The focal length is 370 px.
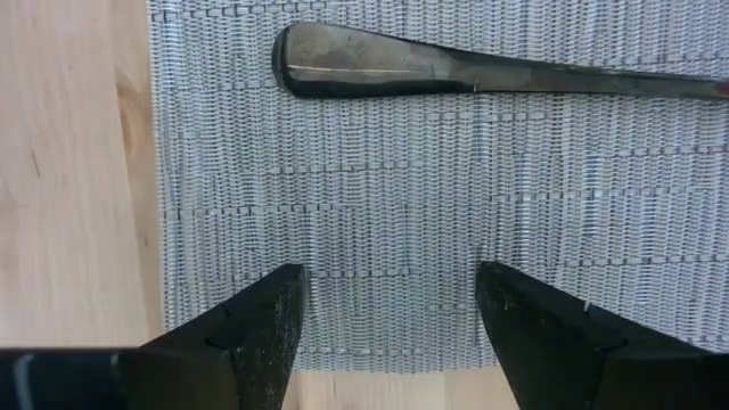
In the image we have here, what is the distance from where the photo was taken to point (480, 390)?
11.1 centimetres

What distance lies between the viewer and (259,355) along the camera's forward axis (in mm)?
68

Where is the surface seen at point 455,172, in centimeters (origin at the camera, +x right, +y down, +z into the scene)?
(2.6, -1.0, 10.1)

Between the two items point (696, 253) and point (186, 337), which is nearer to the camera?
point (186, 337)

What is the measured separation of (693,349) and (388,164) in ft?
0.234

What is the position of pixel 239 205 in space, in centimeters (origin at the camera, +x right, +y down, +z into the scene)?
(-3.4, -0.1, 10.4)

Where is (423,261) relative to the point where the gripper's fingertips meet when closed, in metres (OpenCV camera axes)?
(0.007, -0.003, -0.004)

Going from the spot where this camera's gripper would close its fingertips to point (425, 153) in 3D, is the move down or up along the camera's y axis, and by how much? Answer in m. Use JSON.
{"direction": "up", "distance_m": 0.033}

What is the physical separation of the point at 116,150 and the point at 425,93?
0.286ft

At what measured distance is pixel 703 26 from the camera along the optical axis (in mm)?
93

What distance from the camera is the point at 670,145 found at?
9.8 centimetres

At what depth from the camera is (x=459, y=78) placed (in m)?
0.095

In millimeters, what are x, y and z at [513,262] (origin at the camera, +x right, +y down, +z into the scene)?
(43, 15, 104)

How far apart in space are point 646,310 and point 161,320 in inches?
5.58

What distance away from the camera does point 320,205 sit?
0.339 ft

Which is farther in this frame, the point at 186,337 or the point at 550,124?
the point at 550,124

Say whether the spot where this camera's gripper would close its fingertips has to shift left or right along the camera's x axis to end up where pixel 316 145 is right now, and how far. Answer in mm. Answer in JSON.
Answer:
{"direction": "left", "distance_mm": 23}

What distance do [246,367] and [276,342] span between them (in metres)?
0.014

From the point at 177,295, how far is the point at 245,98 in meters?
0.061

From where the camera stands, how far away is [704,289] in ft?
0.338

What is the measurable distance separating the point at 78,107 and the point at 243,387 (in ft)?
0.304

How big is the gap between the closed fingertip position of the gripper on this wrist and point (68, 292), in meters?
0.099

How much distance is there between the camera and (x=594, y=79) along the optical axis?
94 mm

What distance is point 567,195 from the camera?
10.1 cm

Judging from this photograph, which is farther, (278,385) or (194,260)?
(194,260)
